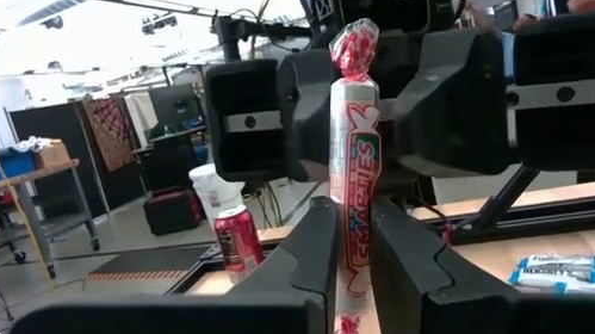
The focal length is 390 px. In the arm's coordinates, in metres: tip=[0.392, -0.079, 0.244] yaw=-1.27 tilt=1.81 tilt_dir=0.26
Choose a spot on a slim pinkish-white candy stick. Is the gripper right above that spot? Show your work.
Slim pinkish-white candy stick: pixel (354, 155)
Where the gripper would land: (350, 213)
Offset right in the image ≈ 0.004 m
Offset up in the image ≈ -0.003 m
Image right, in the arm's axes = (cos(yaw), sin(yaw)) = (cos(-1.27), sin(-1.27)) = (0.296, -0.955)
Image up, in the arm's axes = (-sin(yaw), cos(yaw)) = (0.955, 0.296)
Move = offset right · image right + offset up · image up = 0.004 · (0.296, -0.955) + (-0.003) · (0.955, 0.296) = (-0.002, -0.005) m
New position = tip + move = (0.392, -0.079) + (-0.002, -0.005) = (0.390, -0.084) m
Distance to move = √((-0.002)² + (-0.005)²) = 0.005 m
Lined up (within 0.02 m)? 0.005 < 0.02, so yes
